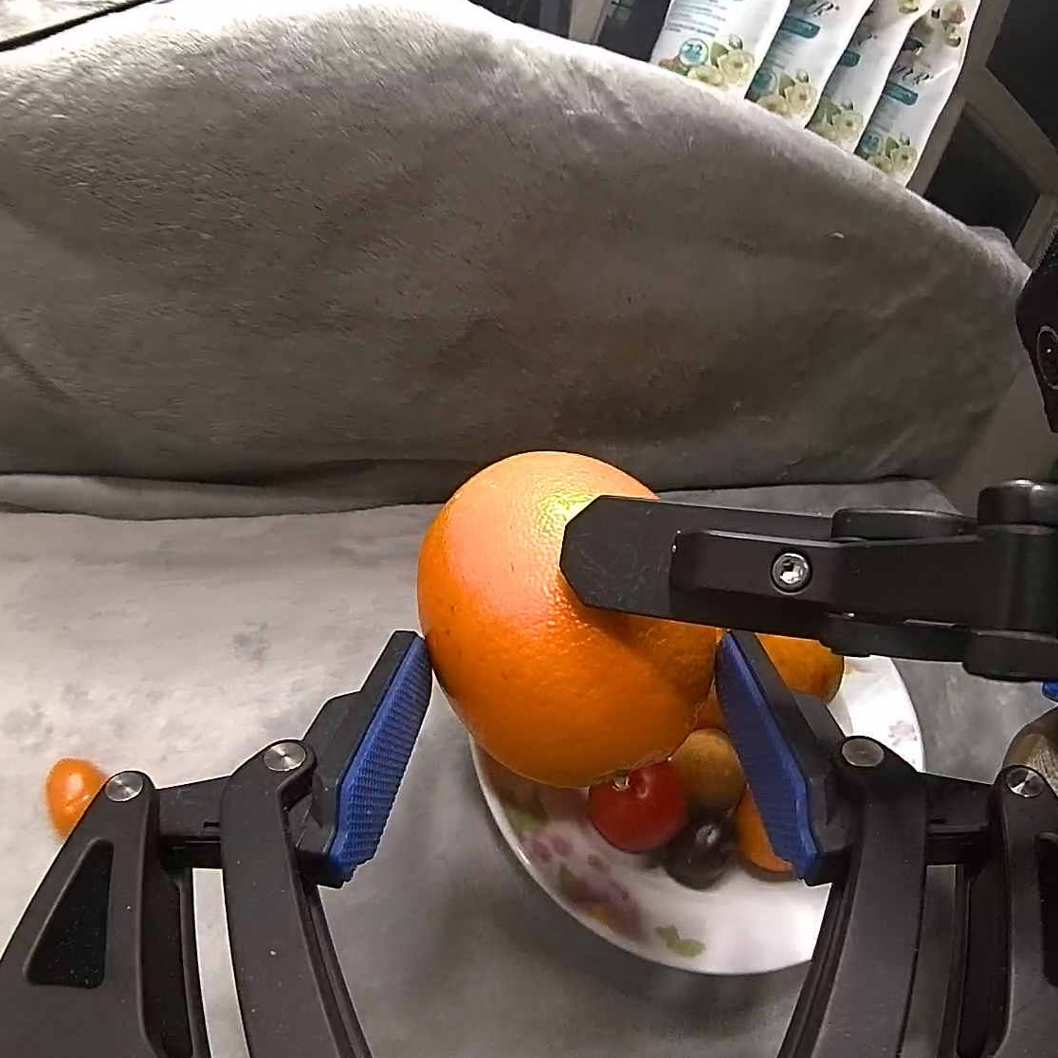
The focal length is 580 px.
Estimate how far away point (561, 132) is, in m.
0.157
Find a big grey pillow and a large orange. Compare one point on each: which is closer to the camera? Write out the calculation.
Big grey pillow: pixel (396, 239), depth ≈ 16.1 cm
Large orange: pixel (548, 647), depth ≈ 10.2 cm
Comparison: 10.2 < 16.1
Answer: large orange
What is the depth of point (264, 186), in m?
0.134
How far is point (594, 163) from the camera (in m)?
0.167
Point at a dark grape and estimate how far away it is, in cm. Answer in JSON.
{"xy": [700, 846], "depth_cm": 15.2}
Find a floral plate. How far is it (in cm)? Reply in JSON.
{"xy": [738, 931], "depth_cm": 13.0}
